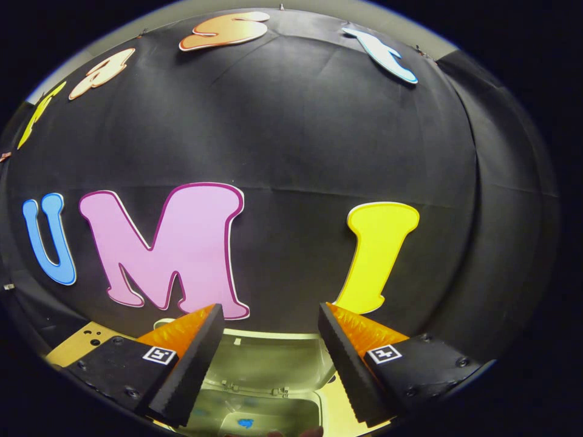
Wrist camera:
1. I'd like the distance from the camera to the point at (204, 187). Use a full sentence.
The point at (204, 187) is at a depth of 0.254 m.
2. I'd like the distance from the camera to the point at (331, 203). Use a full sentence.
The point at (331, 203) is at a depth of 0.289 m.
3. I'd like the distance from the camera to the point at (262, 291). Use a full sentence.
The point at (262, 291) is at a depth of 0.314 m.
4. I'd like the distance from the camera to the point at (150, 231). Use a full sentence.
The point at (150, 231) is at a depth of 0.254 m.
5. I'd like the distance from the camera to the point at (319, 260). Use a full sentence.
The point at (319, 260) is at a depth of 0.312 m.
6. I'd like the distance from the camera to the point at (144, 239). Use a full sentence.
The point at (144, 239) is at a depth of 0.255 m.
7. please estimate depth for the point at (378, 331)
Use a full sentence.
The distance between the camera and the point at (378, 331) comes out to 0.089 m.
